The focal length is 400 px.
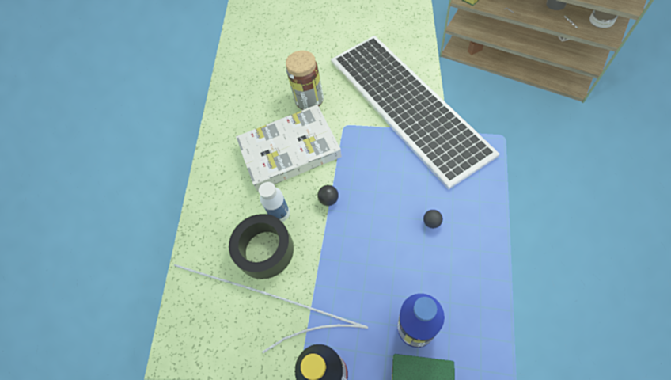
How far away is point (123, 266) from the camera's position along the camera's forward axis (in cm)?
157.8

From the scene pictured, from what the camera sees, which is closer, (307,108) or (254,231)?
(254,231)

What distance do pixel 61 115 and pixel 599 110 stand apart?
8.157 ft

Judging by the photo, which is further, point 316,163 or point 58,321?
point 58,321

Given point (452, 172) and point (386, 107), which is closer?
point (452, 172)

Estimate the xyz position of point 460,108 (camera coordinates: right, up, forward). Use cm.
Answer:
(54.9, 36.1, 177.1)

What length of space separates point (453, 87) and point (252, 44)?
1088 millimetres

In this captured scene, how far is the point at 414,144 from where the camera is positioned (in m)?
0.839

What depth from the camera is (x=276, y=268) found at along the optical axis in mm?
729

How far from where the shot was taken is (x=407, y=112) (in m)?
0.879

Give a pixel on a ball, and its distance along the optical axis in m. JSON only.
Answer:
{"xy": [327, 195], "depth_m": 0.773}

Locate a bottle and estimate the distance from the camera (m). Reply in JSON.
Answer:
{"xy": [320, 364], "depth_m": 0.512}

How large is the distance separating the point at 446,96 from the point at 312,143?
45.33 inches

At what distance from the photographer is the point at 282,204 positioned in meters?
0.756

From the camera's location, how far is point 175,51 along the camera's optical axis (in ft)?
6.954

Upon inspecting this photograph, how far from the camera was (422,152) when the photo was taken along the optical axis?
82.8cm

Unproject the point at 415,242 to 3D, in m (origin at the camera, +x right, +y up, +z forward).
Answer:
(0.149, -0.099, 0.754)

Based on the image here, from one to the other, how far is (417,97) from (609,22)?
110.5cm

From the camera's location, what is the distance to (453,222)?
0.765 meters
